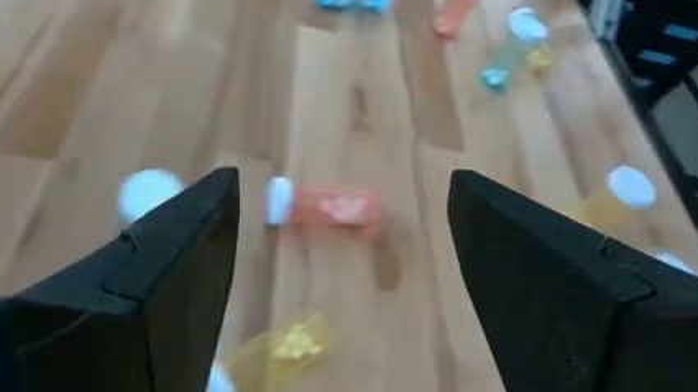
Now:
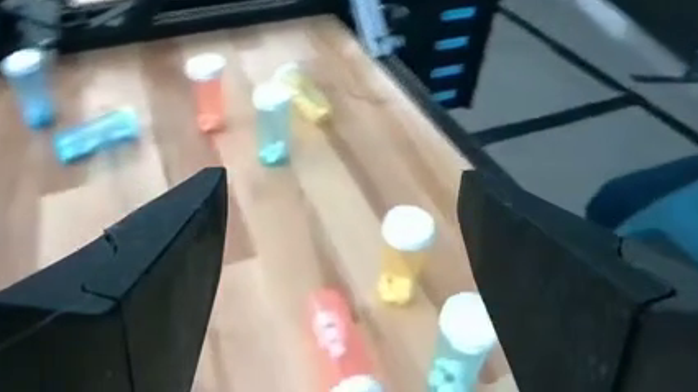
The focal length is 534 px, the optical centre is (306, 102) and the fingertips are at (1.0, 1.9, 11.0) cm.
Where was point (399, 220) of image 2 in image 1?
[624, 178]
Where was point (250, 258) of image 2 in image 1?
[460, 152]
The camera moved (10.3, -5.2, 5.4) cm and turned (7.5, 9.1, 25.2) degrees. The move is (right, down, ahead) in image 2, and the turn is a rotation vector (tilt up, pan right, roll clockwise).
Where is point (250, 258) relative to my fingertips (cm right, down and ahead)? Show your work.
Match in image 1: (460, 152)
Lens distortion: small
Corrected for the turn = (460, 152) rotated by (-7.5, -9.1, -25.2) degrees = (397, 167)
Parallax in x = 397 − 250 = 147 px
Pixels from centre = 397 − 306 = 91 px
Depth = (focal length × move right − pixels from centre × move ahead) / parallax = (534 × 10.3 − 91 × 5.4) / 147 = (5500.2 − 491.4) / 147 = 5008.8 / 147 = 34.1 cm
Right of the camera = (x − centre x) × depth / focal length = (250 − 306) × 34.1 / 534 = -3.6 cm
Down from the camera = (y − centre y) × depth / focal length = (258 − 102) × 34.1 / 534 = 10.0 cm
Offset = (right, down, depth) − fingertips = (-3.6, 10.0, 34.1) − (1.0, 1.9, 11.0) = (-4.6, 8.1, 23.1) cm
If I closed now, would that point be between the fingertips? no
